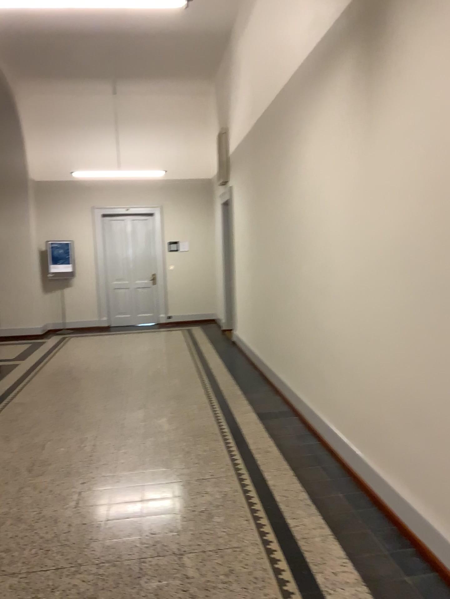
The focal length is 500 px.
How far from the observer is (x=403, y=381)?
2611 millimetres

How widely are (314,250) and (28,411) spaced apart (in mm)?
3102

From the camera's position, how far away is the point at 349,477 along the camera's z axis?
3.19 metres

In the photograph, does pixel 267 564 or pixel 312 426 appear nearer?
pixel 267 564

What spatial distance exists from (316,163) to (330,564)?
273 cm

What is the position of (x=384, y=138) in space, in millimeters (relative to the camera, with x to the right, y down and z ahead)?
(866, -837, 2697)

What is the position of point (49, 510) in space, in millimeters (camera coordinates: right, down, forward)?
(-1037, 1290, 2963)

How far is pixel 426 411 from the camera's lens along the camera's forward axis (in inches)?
94.3

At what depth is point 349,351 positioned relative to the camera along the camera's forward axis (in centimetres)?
334

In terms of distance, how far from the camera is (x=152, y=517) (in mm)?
2842

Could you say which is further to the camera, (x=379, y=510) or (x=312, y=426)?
(x=312, y=426)

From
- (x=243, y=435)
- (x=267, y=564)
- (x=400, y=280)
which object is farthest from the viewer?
(x=243, y=435)

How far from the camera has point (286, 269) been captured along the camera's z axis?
4910 mm

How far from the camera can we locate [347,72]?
125 inches

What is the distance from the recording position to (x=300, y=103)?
13.8 feet

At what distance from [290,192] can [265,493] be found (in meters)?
2.72

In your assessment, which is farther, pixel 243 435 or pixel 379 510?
pixel 243 435

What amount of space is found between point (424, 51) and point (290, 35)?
2289 millimetres

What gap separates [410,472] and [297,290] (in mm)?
2189

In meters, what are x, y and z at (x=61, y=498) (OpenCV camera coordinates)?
(-1.01, 1.27, 3.09)

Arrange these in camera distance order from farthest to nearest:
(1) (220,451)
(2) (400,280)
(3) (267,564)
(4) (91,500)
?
1. (1) (220,451)
2. (4) (91,500)
3. (2) (400,280)
4. (3) (267,564)

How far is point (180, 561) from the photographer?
2.44 metres

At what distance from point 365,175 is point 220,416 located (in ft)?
8.28
